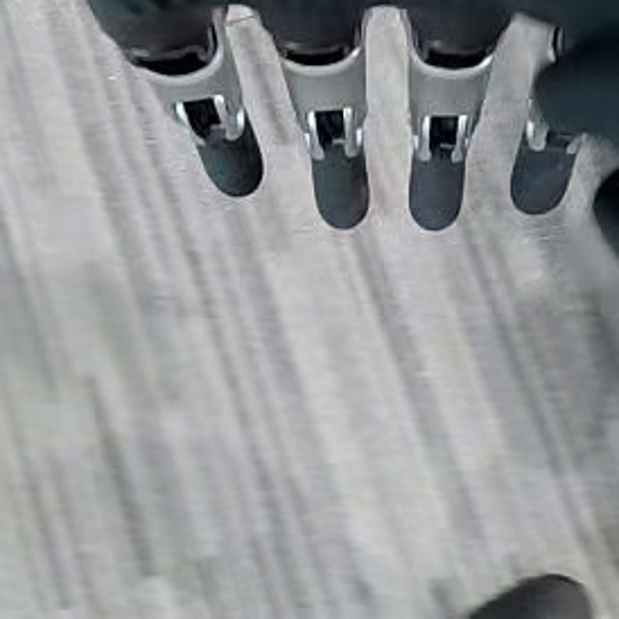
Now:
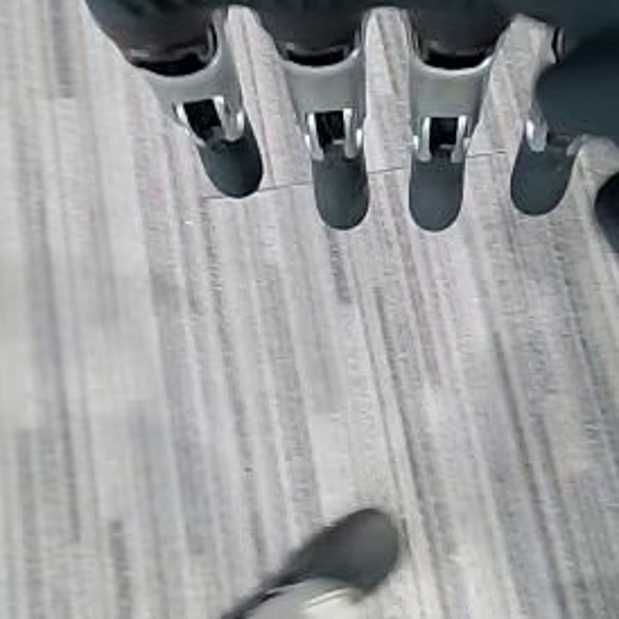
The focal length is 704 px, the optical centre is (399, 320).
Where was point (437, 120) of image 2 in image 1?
on the gripper
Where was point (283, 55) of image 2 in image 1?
on the gripper
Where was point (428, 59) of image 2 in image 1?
on the gripper
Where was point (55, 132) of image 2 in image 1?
out of view
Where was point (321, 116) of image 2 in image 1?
on the gripper
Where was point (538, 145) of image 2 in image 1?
on the gripper
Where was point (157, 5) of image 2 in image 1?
on the gripper
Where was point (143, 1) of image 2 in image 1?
on the gripper
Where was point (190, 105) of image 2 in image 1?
on the gripper
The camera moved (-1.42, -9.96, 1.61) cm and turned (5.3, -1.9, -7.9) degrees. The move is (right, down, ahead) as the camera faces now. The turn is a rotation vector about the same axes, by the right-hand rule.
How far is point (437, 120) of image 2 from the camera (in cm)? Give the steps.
Same point in image 1: it moves with the camera, so can't triangulate
Depth ≈ 17.0 cm
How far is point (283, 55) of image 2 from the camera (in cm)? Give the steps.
Same point in image 1: it moves with the camera, so can't triangulate
Depth ≈ 15.1 cm
